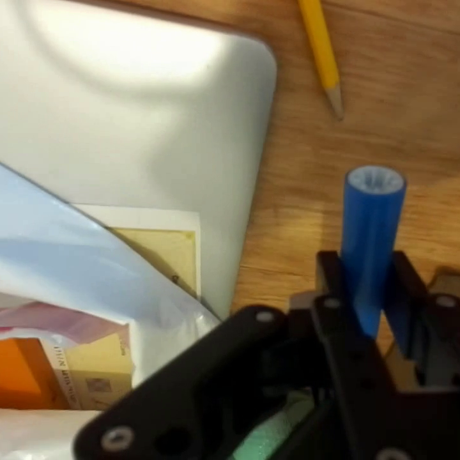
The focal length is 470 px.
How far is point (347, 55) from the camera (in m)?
0.19
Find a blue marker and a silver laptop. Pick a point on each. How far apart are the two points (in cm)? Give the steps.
Blue marker: at (374, 183), depth ~ 14.0 cm
Silver laptop: at (107, 94), depth ~ 18.4 cm
Offset in the image plane ~ 10.3 cm
Depth offset = 18.4 - 14.0 = 4.4 cm
Straight-line distance = sqrt(offset in the image plane**2 + depth offset**2) = sqrt(10.3**2 + 4.4**2) = 11.2 cm
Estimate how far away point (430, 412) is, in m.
0.09
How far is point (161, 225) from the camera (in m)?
0.22
